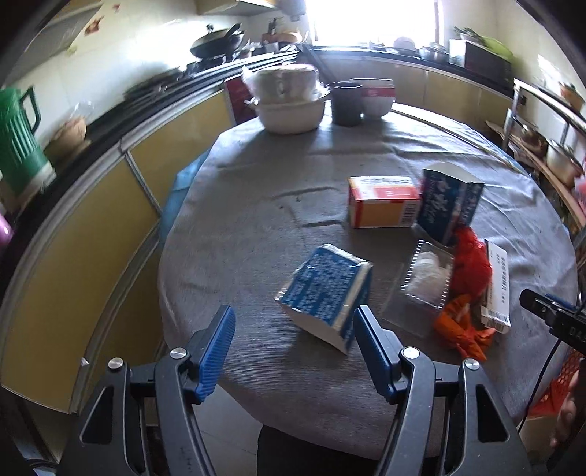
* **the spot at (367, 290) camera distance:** 19.6 cm.
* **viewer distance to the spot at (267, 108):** 40.1 cm.
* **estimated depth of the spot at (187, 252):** 27.1 cm.
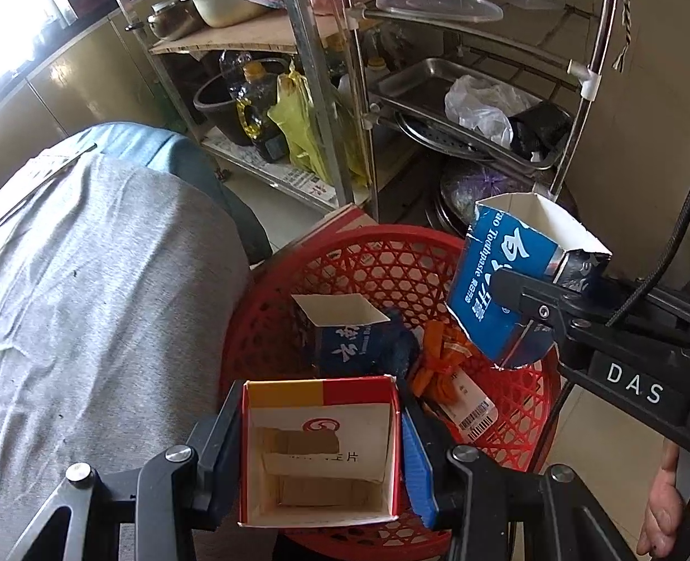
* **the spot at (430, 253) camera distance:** 27.0 cm.
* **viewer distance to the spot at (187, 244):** 21.6 cm.
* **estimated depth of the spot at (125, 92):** 111.5 cm.
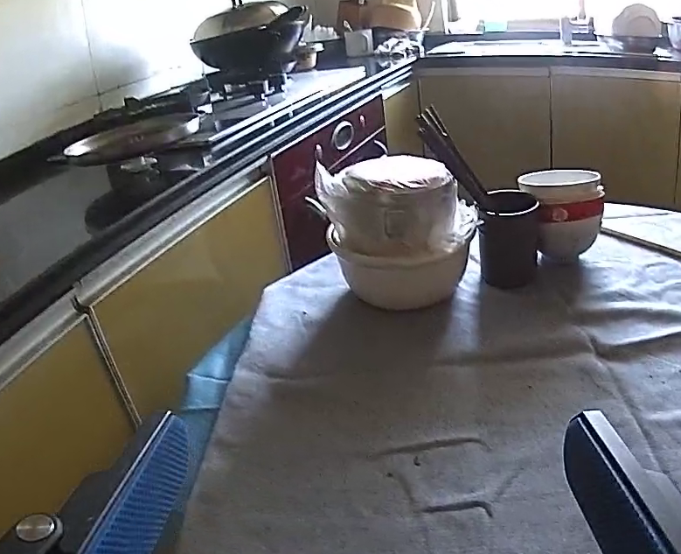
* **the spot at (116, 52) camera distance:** 118.9 cm.
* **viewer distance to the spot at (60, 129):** 107.5 cm.
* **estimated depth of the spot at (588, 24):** 168.8 cm.
